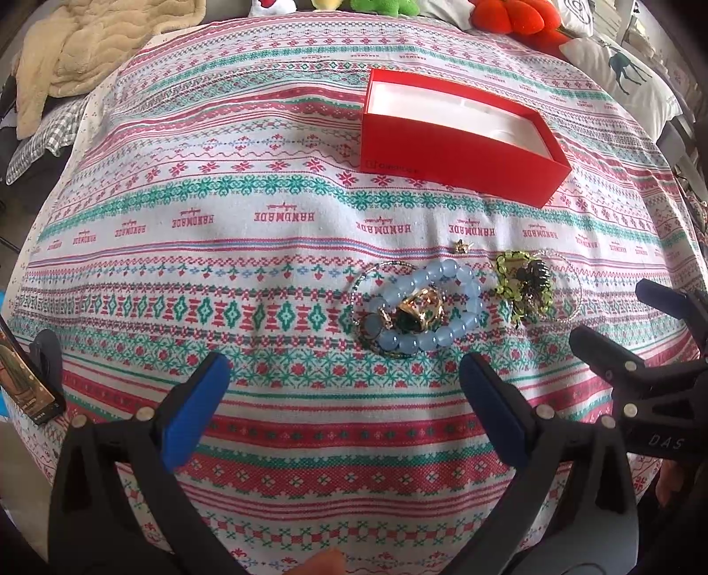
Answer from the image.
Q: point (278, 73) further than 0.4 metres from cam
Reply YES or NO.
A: NO
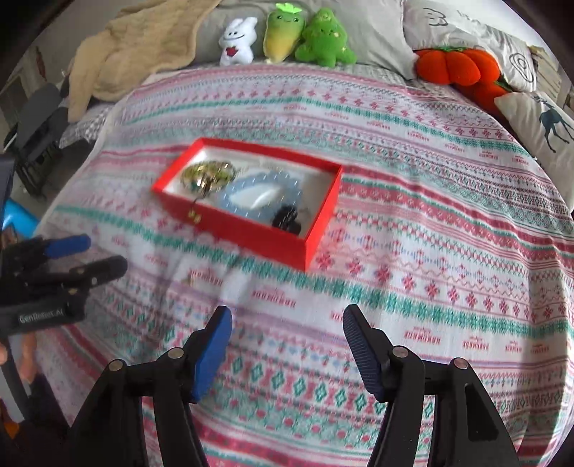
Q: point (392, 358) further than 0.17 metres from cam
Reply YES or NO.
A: NO
